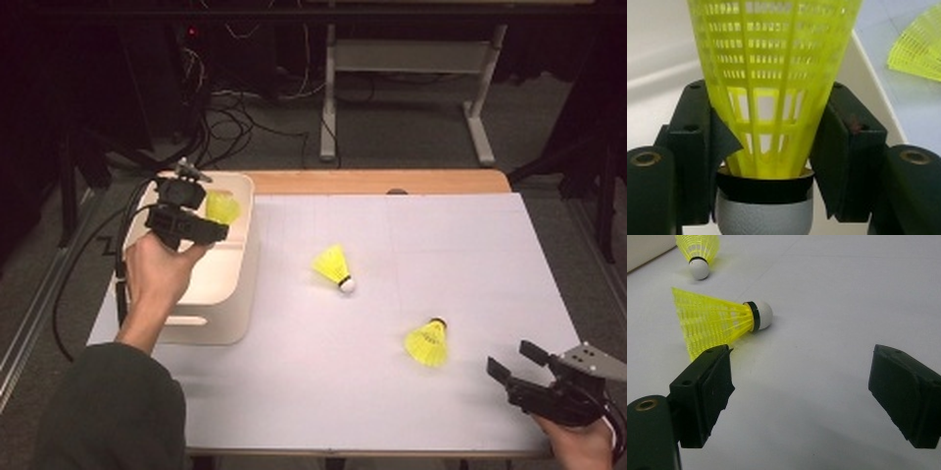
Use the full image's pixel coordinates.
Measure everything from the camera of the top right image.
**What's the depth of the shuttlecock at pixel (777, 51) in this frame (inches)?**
about 3.2 inches

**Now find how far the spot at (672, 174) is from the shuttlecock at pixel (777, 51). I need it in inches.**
about 1.5 inches

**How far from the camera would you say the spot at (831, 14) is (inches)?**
about 3.2 inches

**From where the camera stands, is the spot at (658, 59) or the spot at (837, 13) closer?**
the spot at (837, 13)

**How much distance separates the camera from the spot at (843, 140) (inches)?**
about 3.3 inches

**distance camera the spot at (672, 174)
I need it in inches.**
about 2.7 inches

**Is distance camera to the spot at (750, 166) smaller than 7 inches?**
yes

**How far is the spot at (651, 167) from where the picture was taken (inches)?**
about 2.7 inches

